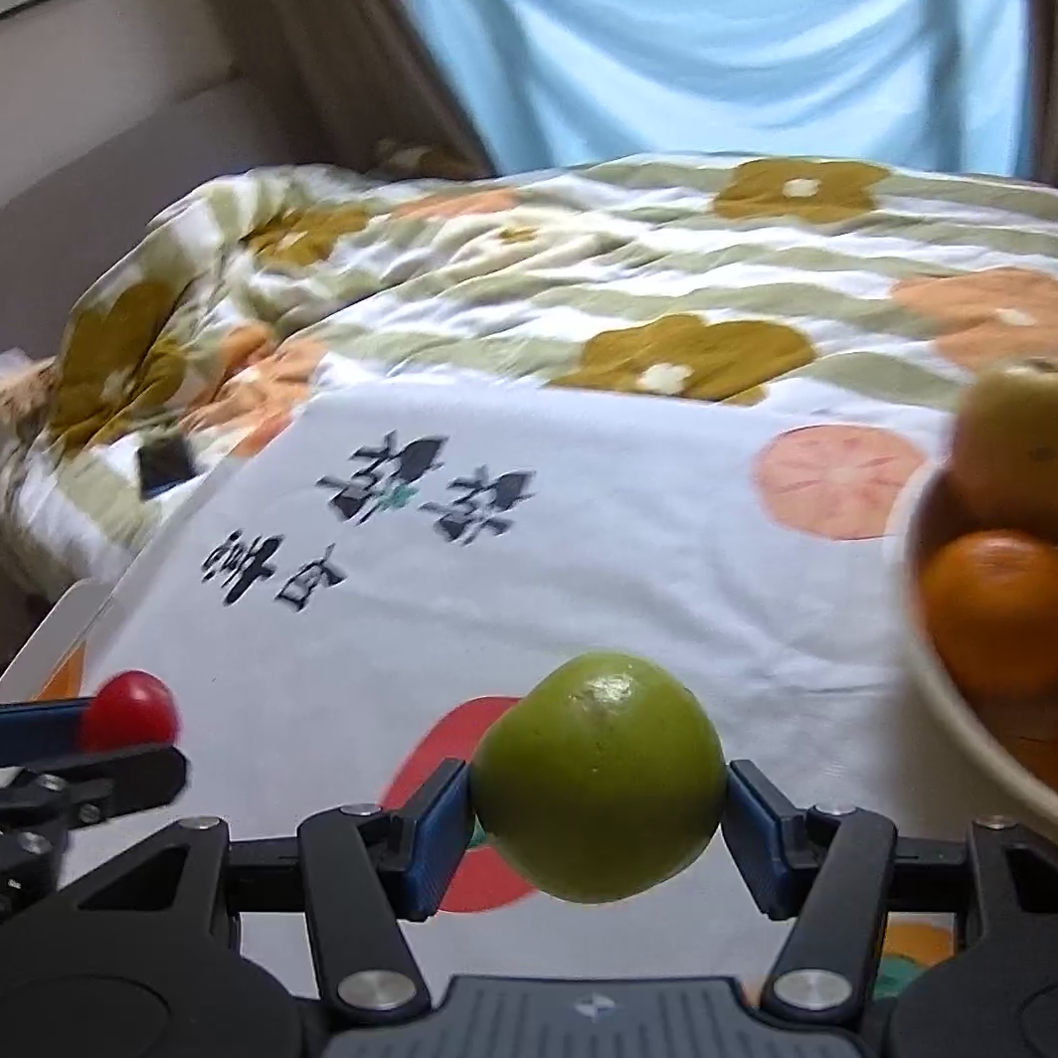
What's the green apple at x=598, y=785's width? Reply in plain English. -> From the image, the width of the green apple at x=598, y=785 is estimated at 4.5 cm.
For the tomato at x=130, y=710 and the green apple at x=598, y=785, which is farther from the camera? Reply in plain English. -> Between the tomato at x=130, y=710 and the green apple at x=598, y=785, the more distant from the lens is the tomato.
